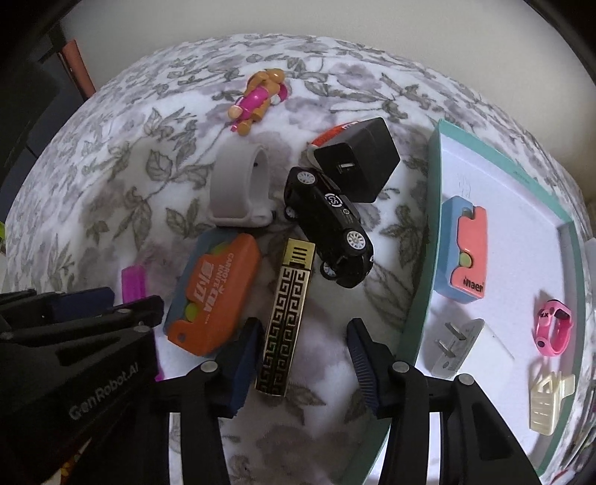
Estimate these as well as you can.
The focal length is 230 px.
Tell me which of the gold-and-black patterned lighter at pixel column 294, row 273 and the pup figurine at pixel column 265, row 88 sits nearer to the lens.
The nearer one is the gold-and-black patterned lighter.
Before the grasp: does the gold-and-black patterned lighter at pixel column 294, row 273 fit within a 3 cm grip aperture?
yes
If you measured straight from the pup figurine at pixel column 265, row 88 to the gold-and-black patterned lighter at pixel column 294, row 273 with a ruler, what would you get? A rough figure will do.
Roughly 0.17 m in a straight line.
